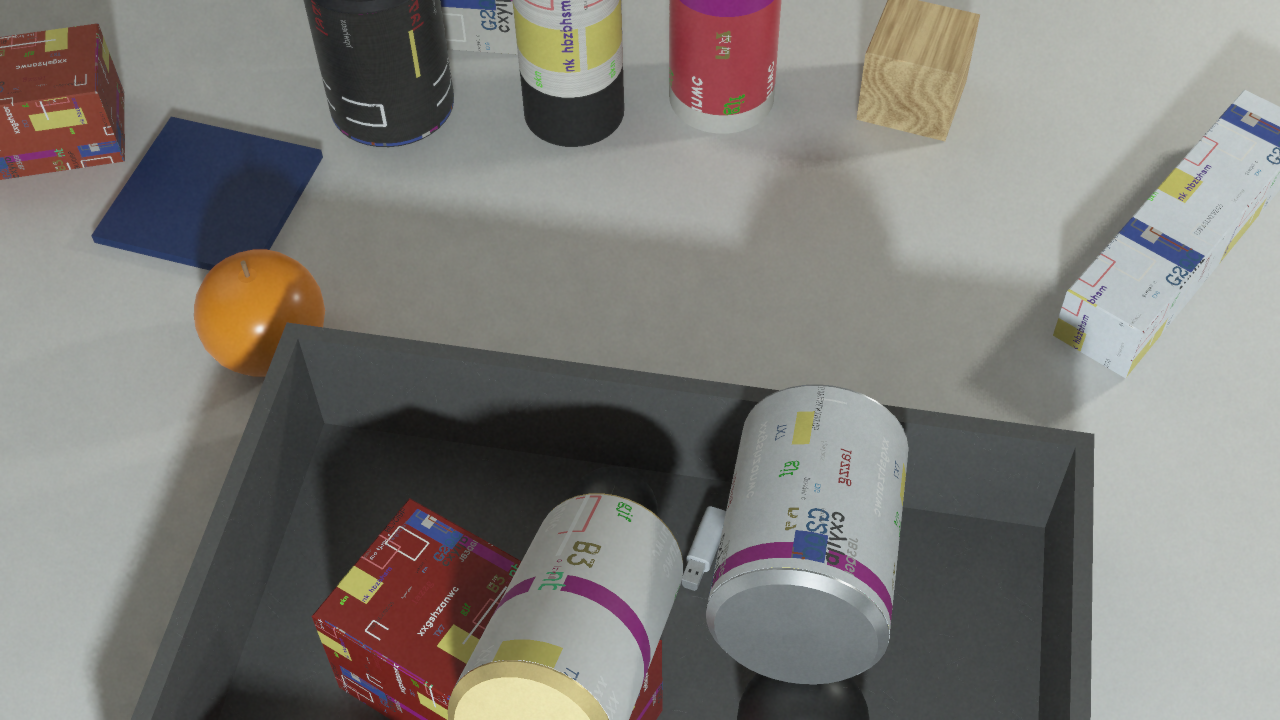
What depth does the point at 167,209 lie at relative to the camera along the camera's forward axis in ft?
2.940

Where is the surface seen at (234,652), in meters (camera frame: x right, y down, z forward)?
(-0.185, 0.134, 0.726)

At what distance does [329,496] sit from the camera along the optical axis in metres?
0.786

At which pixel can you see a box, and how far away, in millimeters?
(1175, 238), 830 millimeters

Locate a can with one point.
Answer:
(576, 618)

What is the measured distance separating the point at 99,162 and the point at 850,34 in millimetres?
457

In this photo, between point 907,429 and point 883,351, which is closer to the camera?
point 907,429

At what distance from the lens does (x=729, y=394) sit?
2.399 feet

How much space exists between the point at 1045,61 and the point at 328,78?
0.429m

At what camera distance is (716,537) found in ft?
2.484

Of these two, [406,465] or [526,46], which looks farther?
[526,46]

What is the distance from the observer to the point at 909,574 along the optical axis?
0.756m

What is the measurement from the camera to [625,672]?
607mm

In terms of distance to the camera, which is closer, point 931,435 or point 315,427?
point 931,435

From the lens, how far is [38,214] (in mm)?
904

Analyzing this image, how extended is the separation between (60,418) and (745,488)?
1.243 ft

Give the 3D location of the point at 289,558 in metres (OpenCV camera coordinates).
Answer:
(-0.169, 0.096, 0.765)

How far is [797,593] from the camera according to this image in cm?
61.6

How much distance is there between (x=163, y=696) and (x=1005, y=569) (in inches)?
15.21
